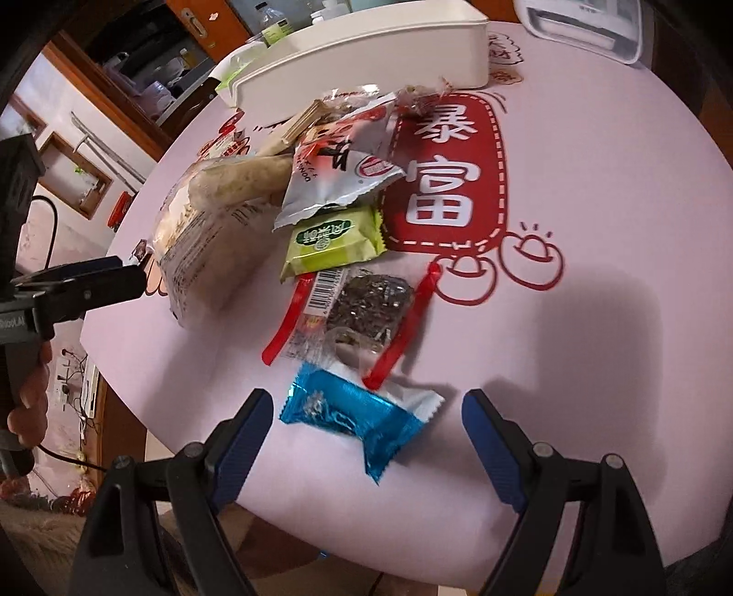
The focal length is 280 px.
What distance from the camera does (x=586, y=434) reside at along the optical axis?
0.101 meters

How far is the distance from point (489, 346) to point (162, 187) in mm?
561

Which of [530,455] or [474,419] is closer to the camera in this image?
[530,455]

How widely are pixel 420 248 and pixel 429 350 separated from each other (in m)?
0.062

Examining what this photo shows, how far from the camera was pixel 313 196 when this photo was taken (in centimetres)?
15.8

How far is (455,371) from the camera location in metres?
0.135

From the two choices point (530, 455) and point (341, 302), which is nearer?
point (530, 455)

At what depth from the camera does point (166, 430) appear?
18.5 centimetres

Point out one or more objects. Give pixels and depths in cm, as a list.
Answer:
- small blue wrapped snack (361, 420): 11.8 cm
- dark seed bar (361, 307): 13.7 cm
- green packet (334, 241): 16.2 cm
- red-and-white packet (339, 169): 14.3 cm

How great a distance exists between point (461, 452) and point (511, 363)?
0.168ft

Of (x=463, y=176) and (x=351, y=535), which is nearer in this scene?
(x=351, y=535)

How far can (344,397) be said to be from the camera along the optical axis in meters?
0.124

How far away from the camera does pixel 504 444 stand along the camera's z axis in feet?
0.242

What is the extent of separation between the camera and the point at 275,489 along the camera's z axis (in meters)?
0.142

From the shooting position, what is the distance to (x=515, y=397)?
12.1 centimetres

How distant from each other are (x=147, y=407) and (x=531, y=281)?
1.092 ft

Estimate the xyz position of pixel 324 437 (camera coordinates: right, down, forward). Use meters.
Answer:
(-0.024, 0.068, 0.145)

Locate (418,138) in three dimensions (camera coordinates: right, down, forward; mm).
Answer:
(43, -148, 199)
